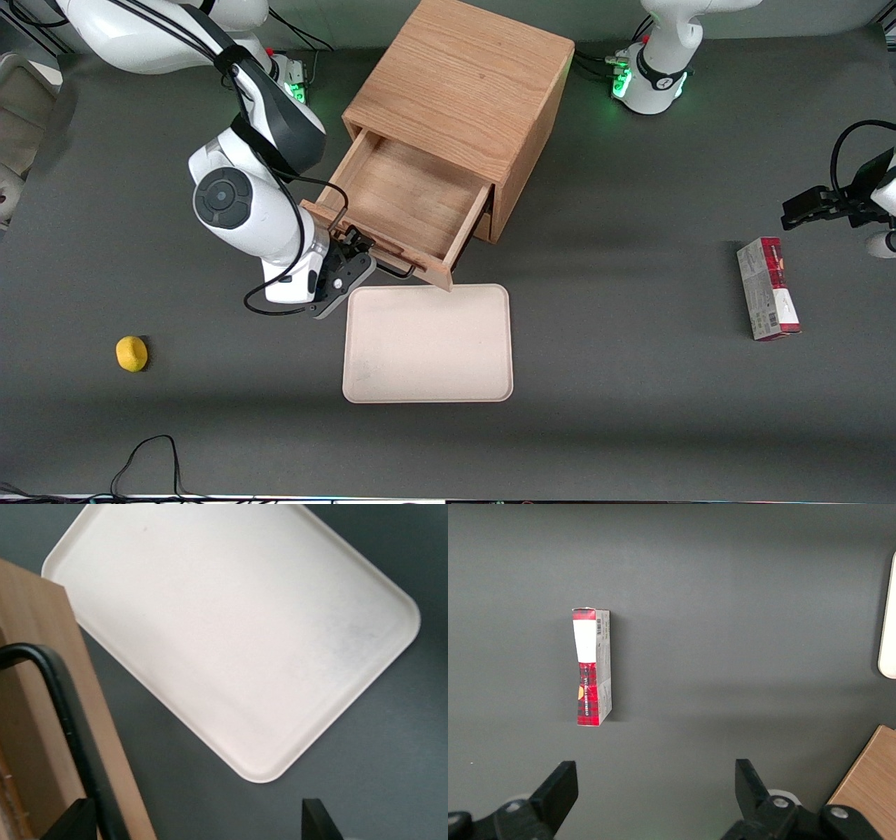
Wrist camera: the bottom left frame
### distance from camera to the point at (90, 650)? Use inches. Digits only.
17.1

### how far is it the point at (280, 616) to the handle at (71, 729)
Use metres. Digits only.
0.288

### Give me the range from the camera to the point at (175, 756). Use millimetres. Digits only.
425

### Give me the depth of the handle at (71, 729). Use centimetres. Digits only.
17.1

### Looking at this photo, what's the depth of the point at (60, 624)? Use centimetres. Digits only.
26.0

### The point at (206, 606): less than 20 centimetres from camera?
No.

